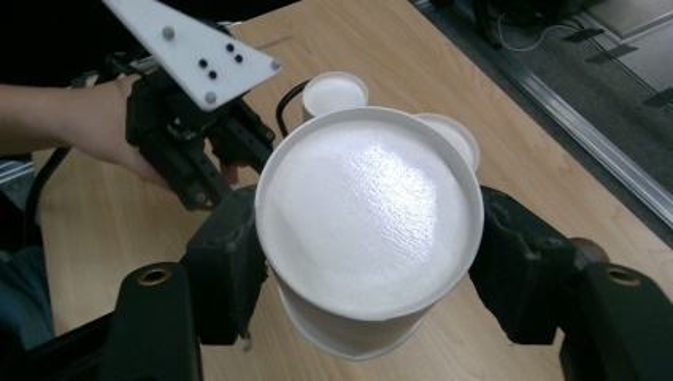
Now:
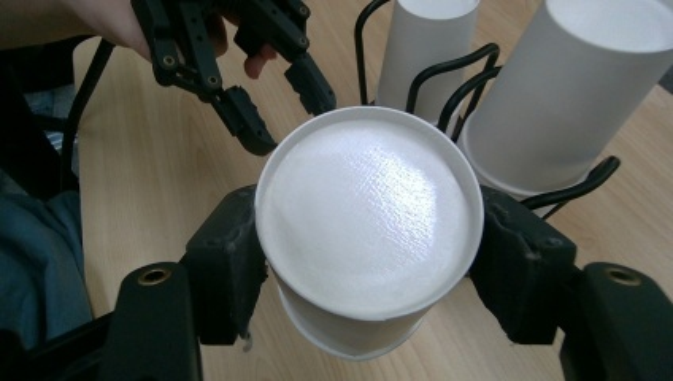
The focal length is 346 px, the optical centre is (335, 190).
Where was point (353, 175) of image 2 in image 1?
moved
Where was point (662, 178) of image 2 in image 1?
[539, 212]
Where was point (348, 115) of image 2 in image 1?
moved
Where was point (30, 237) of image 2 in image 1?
[0, 305]
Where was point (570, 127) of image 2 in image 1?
hidden
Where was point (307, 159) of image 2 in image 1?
moved
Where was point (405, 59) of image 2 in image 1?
hidden
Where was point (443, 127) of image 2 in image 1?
hidden
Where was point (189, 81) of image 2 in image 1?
moved
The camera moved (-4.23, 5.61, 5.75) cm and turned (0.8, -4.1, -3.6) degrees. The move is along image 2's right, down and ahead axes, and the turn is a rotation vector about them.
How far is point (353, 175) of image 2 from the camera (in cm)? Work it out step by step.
In image 1: it moved, so can't triangulate
Depth by eye ≈ 9.0 cm
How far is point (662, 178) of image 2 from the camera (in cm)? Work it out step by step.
In image 1: (539, 212)
Lens distortion: small
Without the rotation = (539, 212) rotated by (-0.8, 4.1, 3.6) degrees = (572, 232)
Parallax in x = 572 - 662 = -90 px
Pixels from centre = 572 - 335 = 237 px
Depth = (focal length × move right - pixels from centre × move ahead) / parallax = (346 × (-4.23) - 237 × 5.75) / (-90) = (-1463.58 - 1362.75) / (-90) = -2826.33 / (-90) = 31.4 cm
